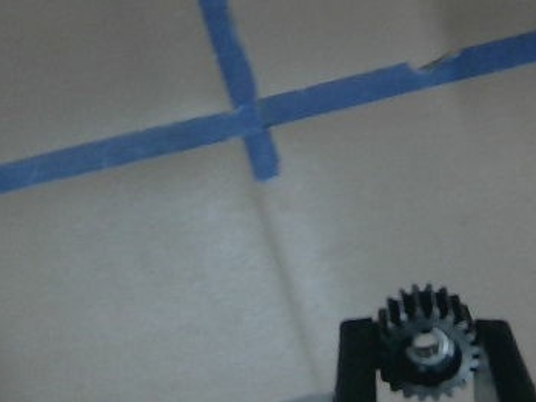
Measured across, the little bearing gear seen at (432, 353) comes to 0.7 inches.
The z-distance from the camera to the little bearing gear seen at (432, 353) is 5.6 inches.
